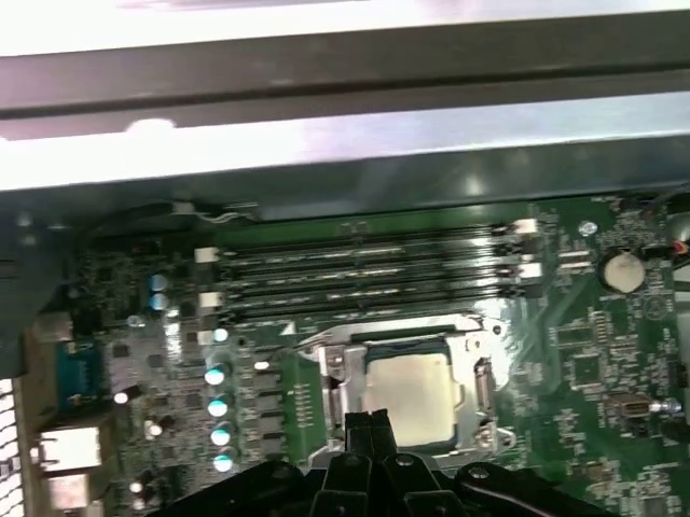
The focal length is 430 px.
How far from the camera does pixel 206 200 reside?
0.544 feet

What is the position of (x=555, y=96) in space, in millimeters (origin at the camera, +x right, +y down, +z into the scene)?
(32, -25, 63)

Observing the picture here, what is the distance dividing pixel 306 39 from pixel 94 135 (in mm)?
33

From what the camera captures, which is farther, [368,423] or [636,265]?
[636,265]

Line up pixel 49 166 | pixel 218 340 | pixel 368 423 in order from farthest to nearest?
1. pixel 218 340
2. pixel 368 423
3. pixel 49 166

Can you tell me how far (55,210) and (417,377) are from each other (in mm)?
161

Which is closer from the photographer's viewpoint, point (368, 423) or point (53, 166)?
point (53, 166)

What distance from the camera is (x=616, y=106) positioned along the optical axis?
64 millimetres

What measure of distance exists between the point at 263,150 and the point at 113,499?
214mm

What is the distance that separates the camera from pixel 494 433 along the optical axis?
8.21 inches

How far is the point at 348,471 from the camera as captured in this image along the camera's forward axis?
10.3 cm

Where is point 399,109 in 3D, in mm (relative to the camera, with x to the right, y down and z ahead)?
(8, -22, 62)

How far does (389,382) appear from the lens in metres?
0.203

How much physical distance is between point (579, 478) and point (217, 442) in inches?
7.16

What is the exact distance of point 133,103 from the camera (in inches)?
2.37

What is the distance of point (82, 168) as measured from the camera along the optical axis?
0.061 m

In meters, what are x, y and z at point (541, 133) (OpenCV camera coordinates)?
(0.030, -0.019, 0.063)

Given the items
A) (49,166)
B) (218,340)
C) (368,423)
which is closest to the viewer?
(49,166)

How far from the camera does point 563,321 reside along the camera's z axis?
0.215 m

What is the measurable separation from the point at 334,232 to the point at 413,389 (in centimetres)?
8.4

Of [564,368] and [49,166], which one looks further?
[564,368]

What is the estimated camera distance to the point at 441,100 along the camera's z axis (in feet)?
0.205

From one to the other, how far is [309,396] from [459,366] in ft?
0.243
